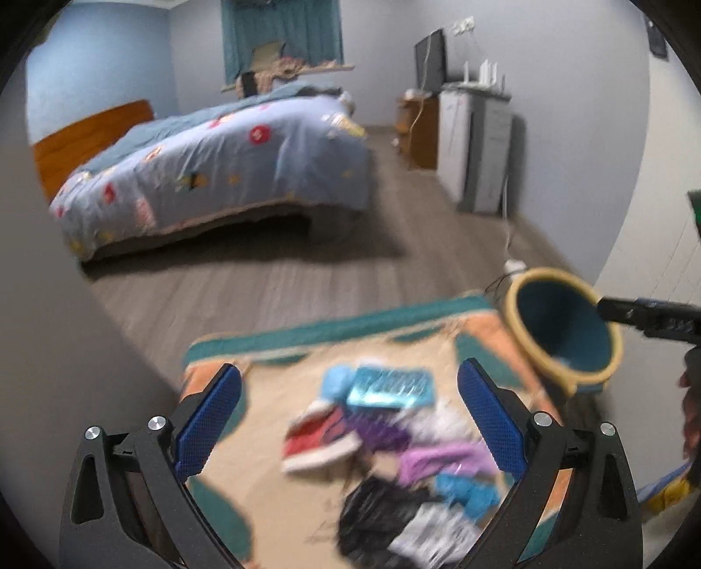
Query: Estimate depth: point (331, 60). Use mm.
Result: 2334
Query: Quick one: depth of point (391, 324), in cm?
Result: 39.6
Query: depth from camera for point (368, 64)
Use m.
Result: 2.320
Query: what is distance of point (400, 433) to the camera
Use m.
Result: 0.265
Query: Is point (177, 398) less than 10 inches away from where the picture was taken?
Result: no
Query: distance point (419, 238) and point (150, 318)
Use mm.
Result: 1063
